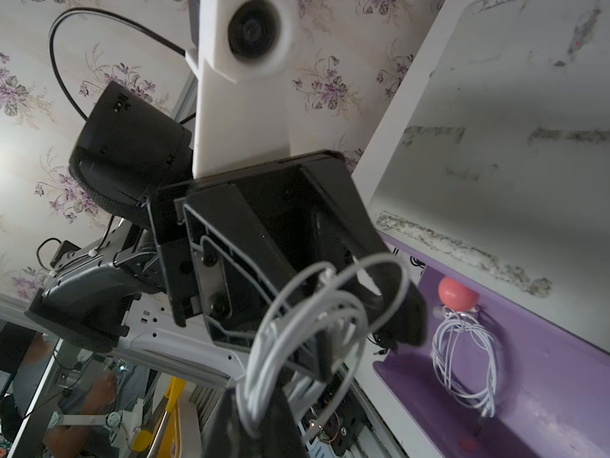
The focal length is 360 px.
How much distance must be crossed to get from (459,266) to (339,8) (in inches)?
27.41

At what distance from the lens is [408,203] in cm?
28.5

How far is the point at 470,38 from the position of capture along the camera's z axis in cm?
29.4

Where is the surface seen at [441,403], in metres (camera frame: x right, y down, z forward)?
(0.123, 0.150, 0.373)

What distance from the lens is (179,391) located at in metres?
0.939

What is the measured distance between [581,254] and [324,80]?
690mm

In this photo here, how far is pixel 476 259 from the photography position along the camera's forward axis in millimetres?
225

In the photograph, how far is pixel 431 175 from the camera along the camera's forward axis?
0.275 metres

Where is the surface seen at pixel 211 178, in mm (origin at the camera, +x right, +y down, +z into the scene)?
(-43, -22, 158)

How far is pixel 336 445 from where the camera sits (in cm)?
53.1

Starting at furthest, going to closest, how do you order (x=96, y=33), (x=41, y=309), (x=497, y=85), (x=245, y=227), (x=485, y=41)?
(x=96, y=33)
(x=41, y=309)
(x=485, y=41)
(x=497, y=85)
(x=245, y=227)

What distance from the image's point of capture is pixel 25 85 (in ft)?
1.879

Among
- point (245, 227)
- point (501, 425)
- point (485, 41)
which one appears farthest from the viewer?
point (501, 425)

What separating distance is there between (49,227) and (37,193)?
7.1cm

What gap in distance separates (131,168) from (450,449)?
309 millimetres

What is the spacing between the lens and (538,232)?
7.98 inches

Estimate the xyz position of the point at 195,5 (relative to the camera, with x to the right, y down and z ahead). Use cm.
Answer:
(-4.4, -8.3, 13.2)

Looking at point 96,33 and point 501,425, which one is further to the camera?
point 96,33

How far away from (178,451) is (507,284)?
0.854 metres

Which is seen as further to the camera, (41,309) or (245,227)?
(41,309)

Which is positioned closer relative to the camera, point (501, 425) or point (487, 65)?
point (487, 65)

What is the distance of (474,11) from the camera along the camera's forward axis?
30.0cm

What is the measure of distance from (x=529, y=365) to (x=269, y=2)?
33.4 cm
